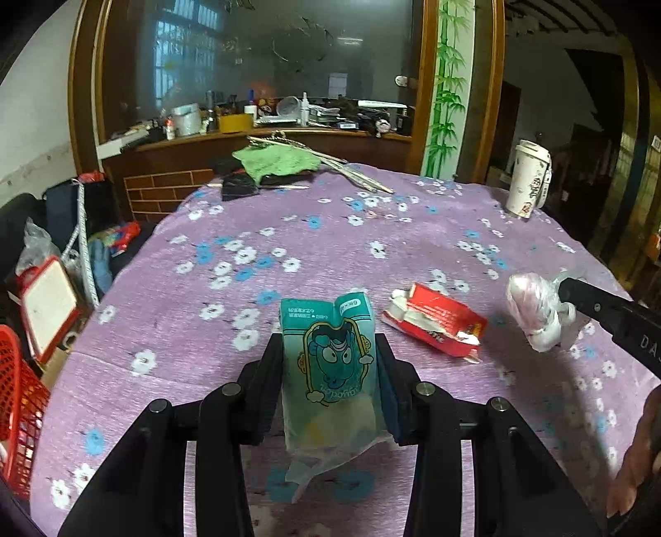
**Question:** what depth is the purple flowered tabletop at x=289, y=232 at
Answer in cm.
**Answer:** about 31 cm

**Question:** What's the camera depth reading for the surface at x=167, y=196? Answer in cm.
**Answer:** about 75 cm

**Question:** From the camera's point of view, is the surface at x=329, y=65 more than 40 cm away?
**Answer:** yes

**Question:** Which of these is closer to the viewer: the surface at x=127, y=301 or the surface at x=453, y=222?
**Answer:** the surface at x=127, y=301

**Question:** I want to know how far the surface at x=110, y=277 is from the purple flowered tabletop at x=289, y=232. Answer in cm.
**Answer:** about 70 cm

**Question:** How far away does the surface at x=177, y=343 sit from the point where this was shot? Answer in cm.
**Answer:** about 17 cm

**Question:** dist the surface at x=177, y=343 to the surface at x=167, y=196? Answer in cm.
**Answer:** about 82 cm

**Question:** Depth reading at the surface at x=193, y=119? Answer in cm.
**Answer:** about 66 cm

